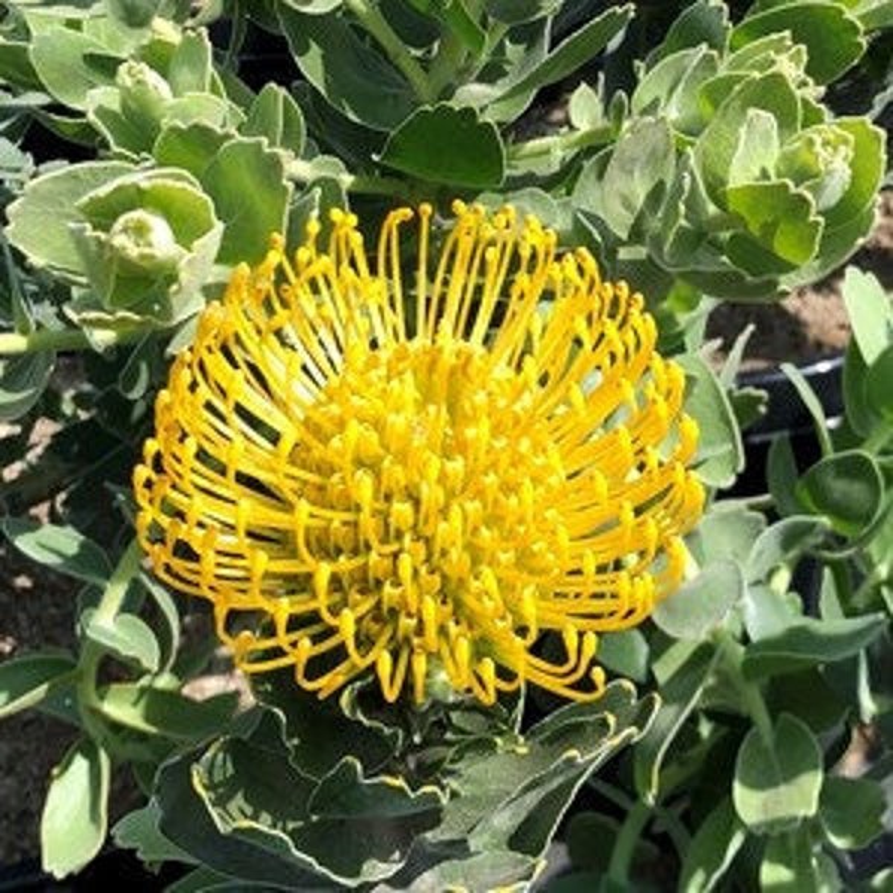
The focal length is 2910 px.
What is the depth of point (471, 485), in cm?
51.3
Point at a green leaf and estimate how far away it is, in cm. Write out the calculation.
Location: (285, 814)
Endpoints: (192, 767), (401, 865)
Apparent size = √((401 - 192)² + (865 - 767)²) = 231 px
Real size ≈ 4.3 cm
Depth = focal length · real size / apparent size = 2910 · 4.3 / 231 = 54.2 cm
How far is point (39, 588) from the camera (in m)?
0.80
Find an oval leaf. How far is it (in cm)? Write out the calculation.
Location: (810, 645)
Endpoints: (741, 664), (886, 622)
Apparent size = √((886 - 741)² + (664 - 622)²) = 151 px
Real size ≈ 3.1 cm
Depth = focal length · real size / apparent size = 2910 · 3.1 / 151 = 59.7 cm
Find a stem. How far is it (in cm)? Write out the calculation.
Location: (98, 649)
Endpoints: (85, 730), (134, 538)
Apparent size = √((134 - 85)² + (730 - 538)²) = 198 px
Real size ≈ 3.9 cm
Depth = focal length · real size / apparent size = 2910 · 3.9 / 198 = 57.3 cm
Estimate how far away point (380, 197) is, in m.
0.61
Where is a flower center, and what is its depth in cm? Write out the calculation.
Location: (436, 494)
Endpoints: (407, 343), (478, 655)
Apparent size = √((478 - 407)² + (655 - 343)²) = 320 px
Real size ≈ 5.7 cm
Depth = focal length · real size / apparent size = 2910 · 5.7 / 320 = 51.8 cm
